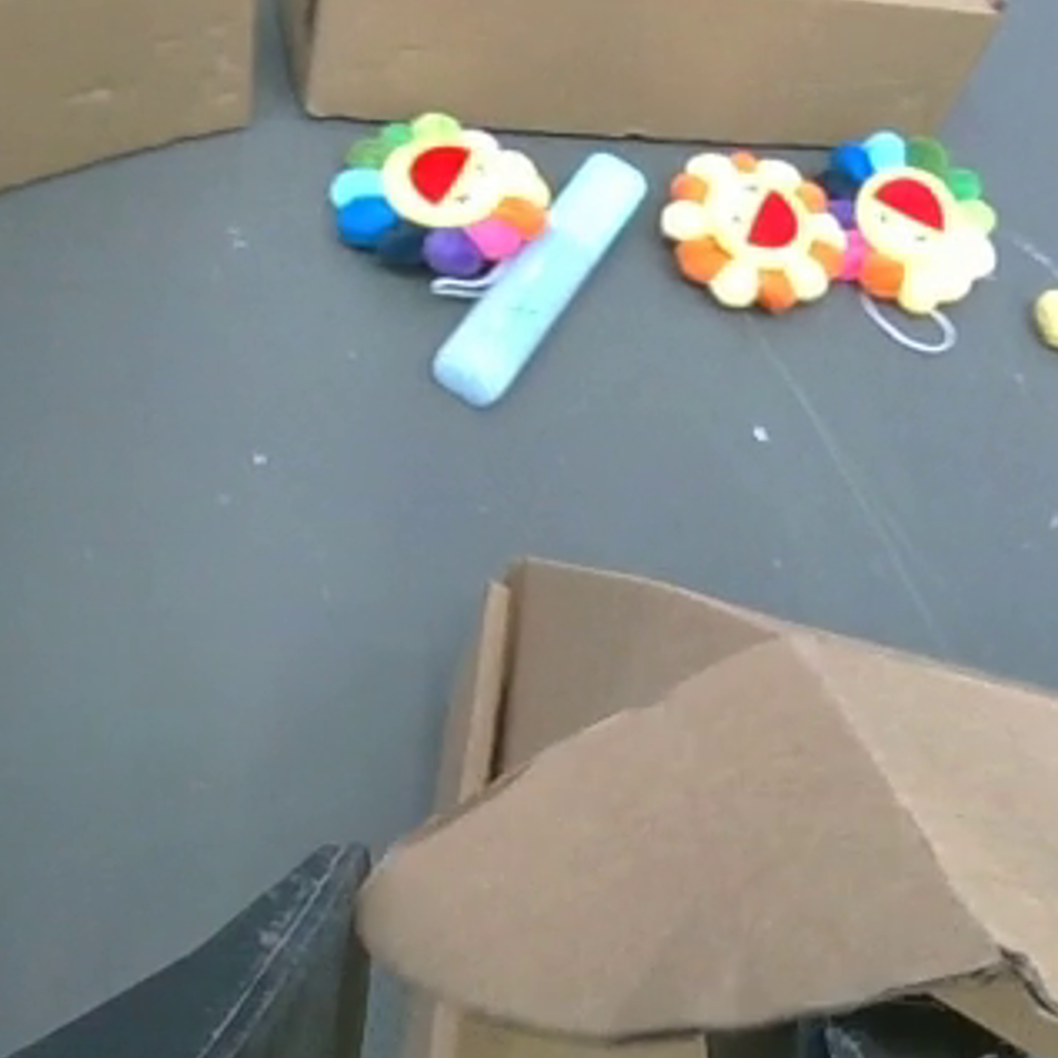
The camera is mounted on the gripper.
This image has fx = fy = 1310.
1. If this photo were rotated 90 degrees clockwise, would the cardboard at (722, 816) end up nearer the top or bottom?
Bottom
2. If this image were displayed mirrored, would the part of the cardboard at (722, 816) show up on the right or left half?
Left
